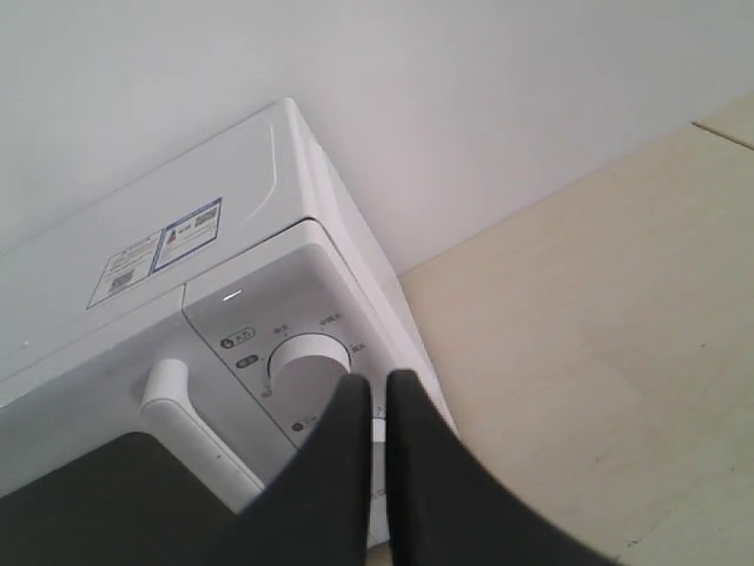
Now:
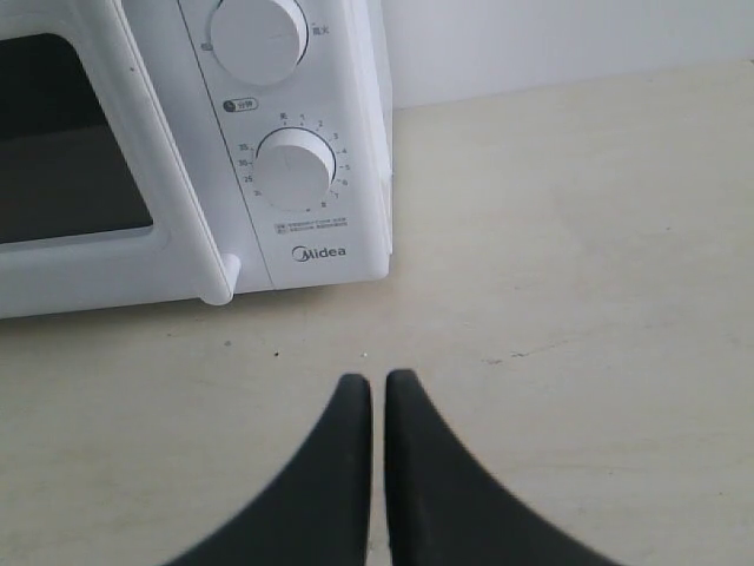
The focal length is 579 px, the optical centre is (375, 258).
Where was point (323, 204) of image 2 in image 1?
hidden
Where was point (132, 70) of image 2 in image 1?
[219, 457]
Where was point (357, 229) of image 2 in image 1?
hidden
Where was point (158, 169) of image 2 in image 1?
hidden
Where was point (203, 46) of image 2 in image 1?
[263, 394]
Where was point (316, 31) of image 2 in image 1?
[355, 349]
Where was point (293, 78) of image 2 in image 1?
hidden
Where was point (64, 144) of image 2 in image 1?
[161, 507]
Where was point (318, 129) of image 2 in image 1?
[379, 413]
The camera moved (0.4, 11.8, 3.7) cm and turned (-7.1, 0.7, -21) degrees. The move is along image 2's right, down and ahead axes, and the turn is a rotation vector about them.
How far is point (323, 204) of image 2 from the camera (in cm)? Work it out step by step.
In image 1: hidden, so can't triangulate
Depth by eye ≈ 35.8 cm
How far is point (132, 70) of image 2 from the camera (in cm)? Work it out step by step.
In image 1: (219, 457)
Lens distortion: small
Without the rotation = (219, 457) rotated by (7.1, -0.7, 21) degrees = (169, 314)
Parallax in y = 314 - 70 = 244 px
Pixels from centre = 314 - 258 = 56 px
Depth = (focal length · move down - pixels from centre · move ahead) / parallax = (579 · 11.8 - 56 · 3.7) / 244 = (6832.2 - 207.2) / 244 = 6625 / 244 = 27.2 cm
